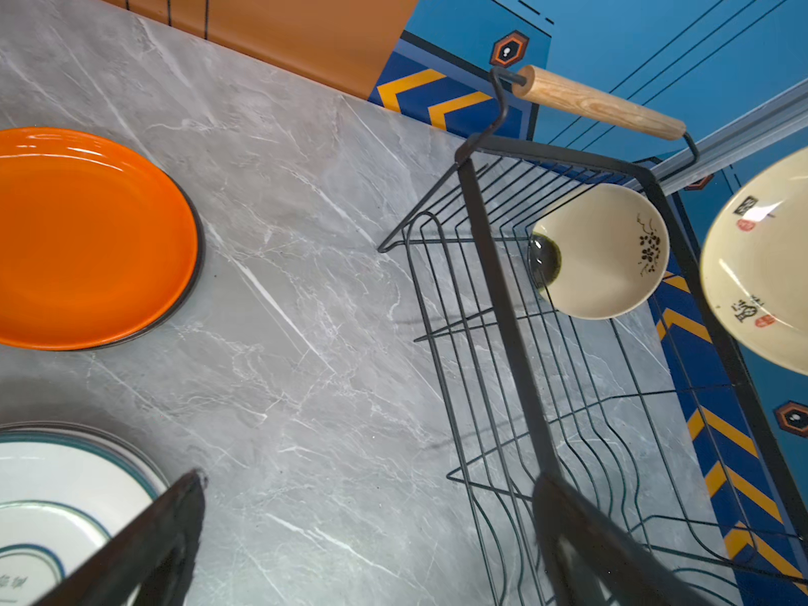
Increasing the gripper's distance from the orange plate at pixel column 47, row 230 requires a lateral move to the right.
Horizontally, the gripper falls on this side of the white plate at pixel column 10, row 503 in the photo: right
